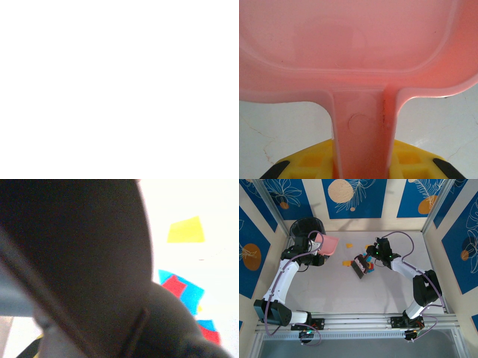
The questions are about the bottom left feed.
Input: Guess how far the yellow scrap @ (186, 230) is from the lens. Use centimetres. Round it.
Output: 26
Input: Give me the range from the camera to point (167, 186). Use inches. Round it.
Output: 12
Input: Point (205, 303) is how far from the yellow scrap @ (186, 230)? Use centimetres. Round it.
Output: 13
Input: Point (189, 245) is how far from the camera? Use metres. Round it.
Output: 0.24
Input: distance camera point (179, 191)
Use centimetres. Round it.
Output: 29
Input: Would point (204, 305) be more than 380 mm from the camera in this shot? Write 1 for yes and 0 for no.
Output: 0
